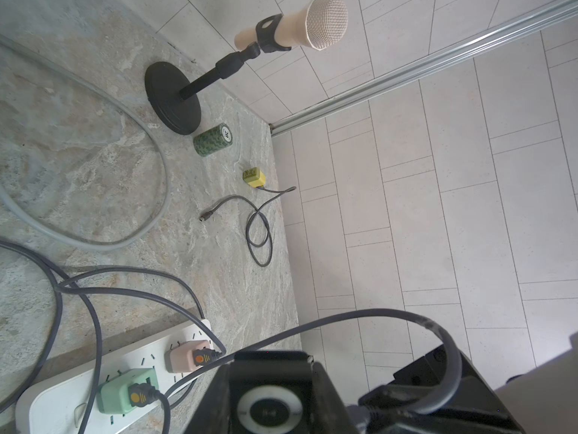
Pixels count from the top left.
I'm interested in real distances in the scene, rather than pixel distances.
Between point x=322, y=198 and point x=503, y=331, the distance is 551 mm.
From where the picture was taken, point x=354, y=126 is about 788 mm away.
From the viewpoint of this photo, point x=541, y=78 is 636 mm away.
